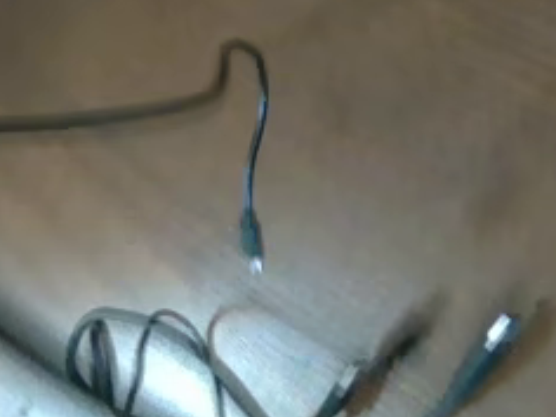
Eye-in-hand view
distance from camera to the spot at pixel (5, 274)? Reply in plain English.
The distance between the lens and the spot at pixel (5, 274) is 0.596 m.
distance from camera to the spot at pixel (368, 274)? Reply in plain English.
The distance between the lens and the spot at pixel (368, 274) is 0.367 m.
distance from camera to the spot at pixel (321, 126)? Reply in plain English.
The distance between the lens and the spot at pixel (321, 126) is 0.396 m.
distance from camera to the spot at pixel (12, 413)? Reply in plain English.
The distance between the lens and the spot at pixel (12, 413) is 0.571 m.
